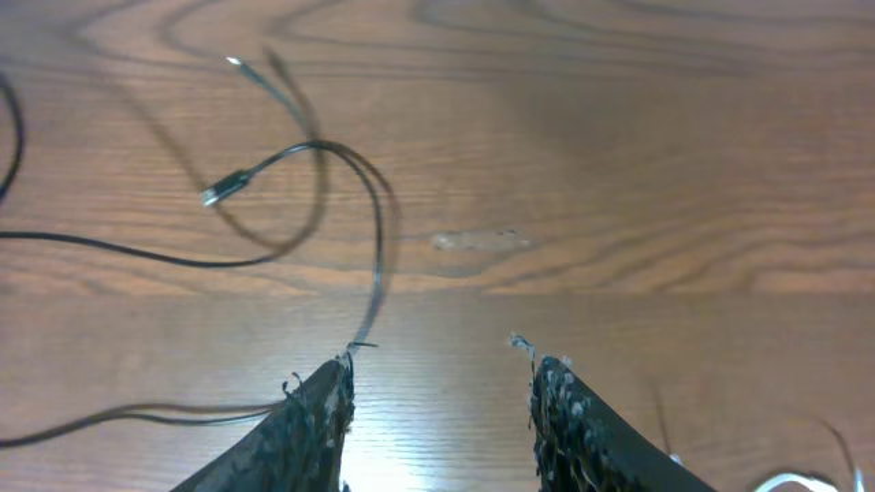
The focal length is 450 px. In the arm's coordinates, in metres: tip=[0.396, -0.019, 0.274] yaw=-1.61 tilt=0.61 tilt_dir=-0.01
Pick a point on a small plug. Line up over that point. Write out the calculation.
Small plug: pixel (233, 183)
Spot straight below the gripper: (442, 344)
Error right in the picture ≈ -0.187 m
Error up in the picture ≈ 0.139 m
Picture right, in the arm's axes = (cos(yaw), sin(yaw)) = (cos(-1.61), sin(-1.61)) = (-0.039, -0.999)
Picture up, in the arm's axes = (-sin(yaw), cos(yaw)) = (0.999, -0.039)
Move = error right × picture right + error up × picture up = -0.187 × (-0.039, -0.999) + 0.139 × (0.999, -0.039) = (0.146, 0.181) m
New position = tip + move = (0.396, -0.019) + (0.146, 0.181) = (0.542, 0.162) m
Length of the move = √(0.146² + 0.181²) = 0.233 m
Lined up before moving (within 0.02 m)? 0.233 ≥ 0.02, so no
